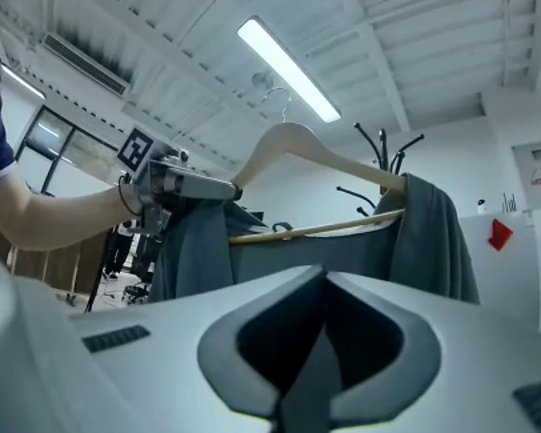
Input: Estimate depth: the surface at (308, 136).
Output: 25.2 centimetres
Input: Give me the range from the camera to the surface at (304, 89).
Output: 136.6 centimetres
Input: What's the depth of the surface at (237, 161) in this frame?
Output: 403.7 centimetres
Input: In this image, which is closer: the surface at (345, 15) or the surface at (181, 156)?
Output: the surface at (181, 156)
Input: Does the surface at (385, 32) fall at a range of less than 50 centimetres from the camera? Answer yes or no.
Output: no
Input: depth from camera for the surface at (503, 101)
Output: 83.0 centimetres
Input: Estimate the true distance between the surface at (308, 136) and the surface at (181, 156).
Output: 20.3 centimetres
Input: How far would I have to move to get from the surface at (304, 89) to the surface at (503, 101) in a straight line?
Output: 189.1 centimetres
